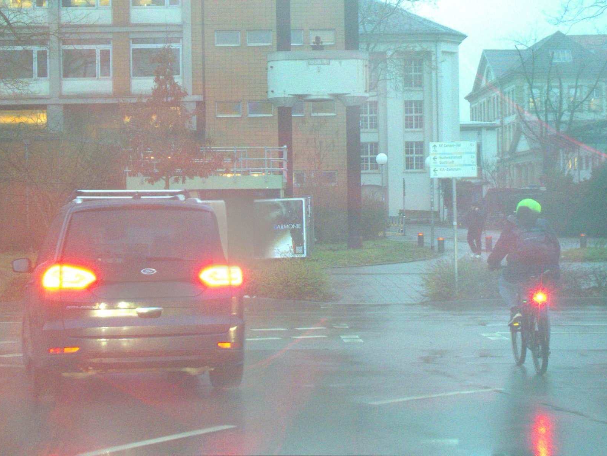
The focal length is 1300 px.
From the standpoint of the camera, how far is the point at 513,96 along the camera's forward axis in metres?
12.4

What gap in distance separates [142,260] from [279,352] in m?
1.32

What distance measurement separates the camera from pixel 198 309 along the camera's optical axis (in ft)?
34.3

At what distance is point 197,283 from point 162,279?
29cm

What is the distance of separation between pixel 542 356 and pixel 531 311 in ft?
1.92

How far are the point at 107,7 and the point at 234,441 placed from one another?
5842 centimetres

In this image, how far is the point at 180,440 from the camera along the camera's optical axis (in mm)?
10321

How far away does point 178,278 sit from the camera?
34.1 feet

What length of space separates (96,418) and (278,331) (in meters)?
1.60

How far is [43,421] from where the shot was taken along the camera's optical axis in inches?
400

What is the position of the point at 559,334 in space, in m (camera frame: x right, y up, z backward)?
(2.39, -0.99, -12.20)

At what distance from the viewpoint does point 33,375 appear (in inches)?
401

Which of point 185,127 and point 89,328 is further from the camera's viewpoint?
point 185,127

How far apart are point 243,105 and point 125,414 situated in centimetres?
5710

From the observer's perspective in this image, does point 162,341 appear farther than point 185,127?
No

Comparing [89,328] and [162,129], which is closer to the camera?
[89,328]

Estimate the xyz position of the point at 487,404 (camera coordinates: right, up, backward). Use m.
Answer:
(1.71, -1.63, -12.16)

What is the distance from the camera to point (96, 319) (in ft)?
33.8

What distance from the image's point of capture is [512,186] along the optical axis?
12.3m

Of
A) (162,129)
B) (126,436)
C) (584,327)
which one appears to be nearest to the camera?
(126,436)

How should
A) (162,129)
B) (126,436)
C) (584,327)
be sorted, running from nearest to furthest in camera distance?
(126,436) → (584,327) → (162,129)

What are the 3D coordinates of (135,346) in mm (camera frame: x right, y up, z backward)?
(-1333, -931, -10288)

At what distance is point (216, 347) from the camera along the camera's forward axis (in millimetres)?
10503
